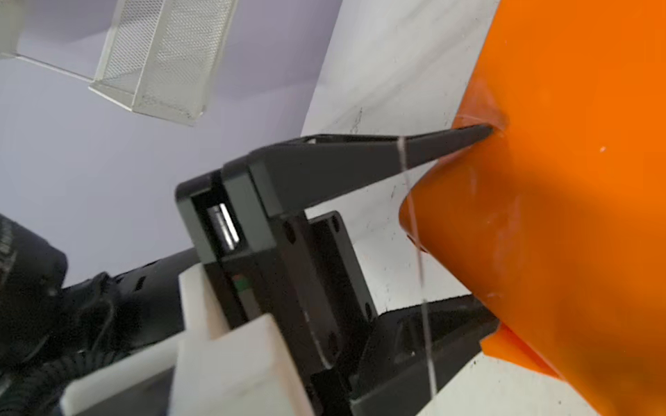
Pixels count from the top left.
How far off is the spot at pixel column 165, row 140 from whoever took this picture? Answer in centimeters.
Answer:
65.5
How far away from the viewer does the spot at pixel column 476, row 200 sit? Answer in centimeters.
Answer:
15.9
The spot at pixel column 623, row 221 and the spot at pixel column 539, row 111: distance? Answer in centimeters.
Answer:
4.9
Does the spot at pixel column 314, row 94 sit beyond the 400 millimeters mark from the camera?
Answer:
yes
